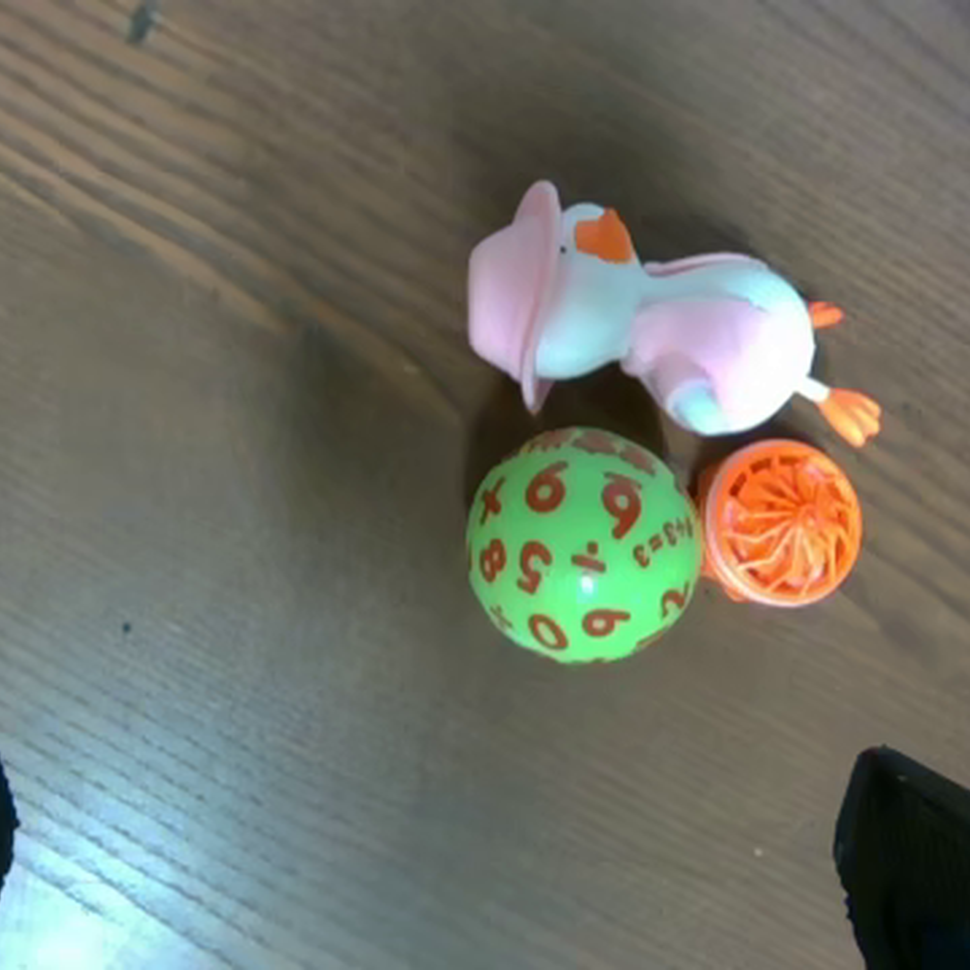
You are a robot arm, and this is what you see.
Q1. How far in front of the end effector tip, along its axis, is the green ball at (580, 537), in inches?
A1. 4.8 in

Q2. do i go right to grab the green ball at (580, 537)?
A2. yes

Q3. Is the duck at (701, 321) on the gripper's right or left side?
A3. right

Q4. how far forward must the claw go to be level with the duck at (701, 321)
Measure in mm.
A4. 175 mm

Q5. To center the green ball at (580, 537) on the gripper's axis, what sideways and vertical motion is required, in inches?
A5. 1.7 in right, 1.4 in down

